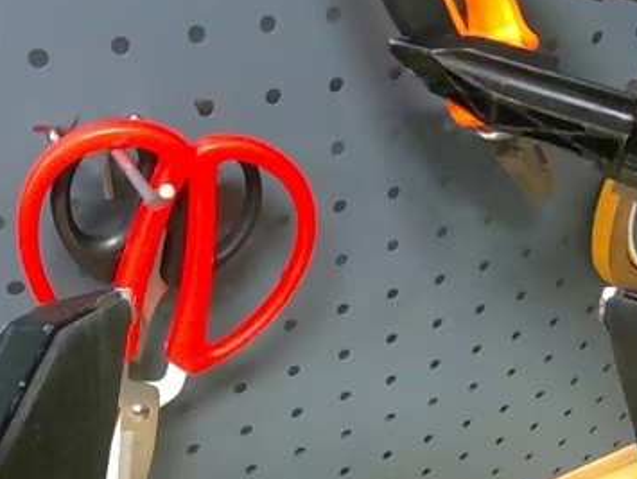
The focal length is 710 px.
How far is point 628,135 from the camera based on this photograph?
188 millimetres

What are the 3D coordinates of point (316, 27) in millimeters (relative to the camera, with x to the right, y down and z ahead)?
(-1, -70, 236)

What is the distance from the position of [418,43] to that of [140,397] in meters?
0.139

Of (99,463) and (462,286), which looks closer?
(99,463)

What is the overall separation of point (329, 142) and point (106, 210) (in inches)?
3.26

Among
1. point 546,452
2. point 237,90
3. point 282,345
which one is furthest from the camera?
point 546,452

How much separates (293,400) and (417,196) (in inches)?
3.99

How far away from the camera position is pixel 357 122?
0.844 ft

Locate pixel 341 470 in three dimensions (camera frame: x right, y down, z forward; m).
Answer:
(0.011, 0.111, 0.338)

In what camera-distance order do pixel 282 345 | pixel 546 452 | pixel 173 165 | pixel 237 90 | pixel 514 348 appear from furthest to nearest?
pixel 546 452 > pixel 514 348 > pixel 282 345 > pixel 237 90 > pixel 173 165

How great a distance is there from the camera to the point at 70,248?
210mm

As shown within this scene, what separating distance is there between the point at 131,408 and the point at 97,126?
0.300 feet

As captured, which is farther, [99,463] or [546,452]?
[546,452]

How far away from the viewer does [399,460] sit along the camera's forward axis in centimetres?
34.9

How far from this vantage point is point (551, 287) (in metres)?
0.341

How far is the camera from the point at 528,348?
0.354 metres

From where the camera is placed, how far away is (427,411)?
0.341 meters

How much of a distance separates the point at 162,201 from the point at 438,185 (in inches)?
4.94

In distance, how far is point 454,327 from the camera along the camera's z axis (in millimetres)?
323

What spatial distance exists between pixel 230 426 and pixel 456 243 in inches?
4.81

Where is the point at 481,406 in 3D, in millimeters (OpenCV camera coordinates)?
(83, 85, 359)

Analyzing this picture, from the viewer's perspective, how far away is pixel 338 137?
256 millimetres

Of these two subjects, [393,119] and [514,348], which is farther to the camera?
[514,348]
